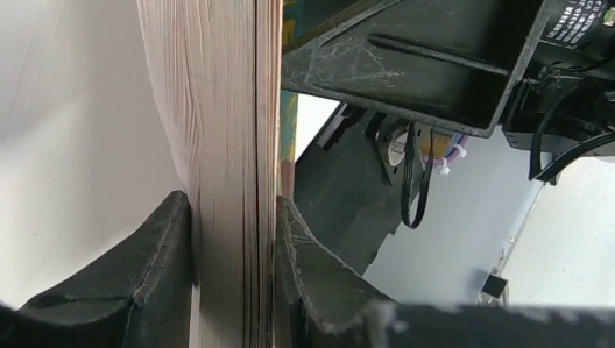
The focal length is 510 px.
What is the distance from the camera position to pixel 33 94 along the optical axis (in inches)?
6.58

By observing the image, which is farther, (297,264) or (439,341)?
(297,264)

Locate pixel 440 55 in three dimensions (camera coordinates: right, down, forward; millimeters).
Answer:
(45, -41, 177)

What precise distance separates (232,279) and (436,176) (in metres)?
0.41

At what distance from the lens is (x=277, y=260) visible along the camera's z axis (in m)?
0.09

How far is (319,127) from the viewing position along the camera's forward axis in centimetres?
31.8

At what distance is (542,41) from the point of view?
0.712 feet

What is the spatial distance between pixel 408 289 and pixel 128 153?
1.305ft

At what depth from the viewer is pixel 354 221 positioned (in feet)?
1.28

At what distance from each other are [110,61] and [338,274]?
0.467ft

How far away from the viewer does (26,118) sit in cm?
16.8

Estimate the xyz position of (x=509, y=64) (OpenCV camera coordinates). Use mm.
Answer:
(70, -38, 182)

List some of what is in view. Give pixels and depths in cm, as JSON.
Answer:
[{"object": "page block", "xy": [227, 72], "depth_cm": 10.7}]

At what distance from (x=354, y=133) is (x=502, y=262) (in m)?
0.59

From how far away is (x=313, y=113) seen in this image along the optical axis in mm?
309

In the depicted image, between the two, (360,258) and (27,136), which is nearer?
(27,136)

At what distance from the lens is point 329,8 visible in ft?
0.78

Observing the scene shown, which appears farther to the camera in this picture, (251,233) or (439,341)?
(251,233)
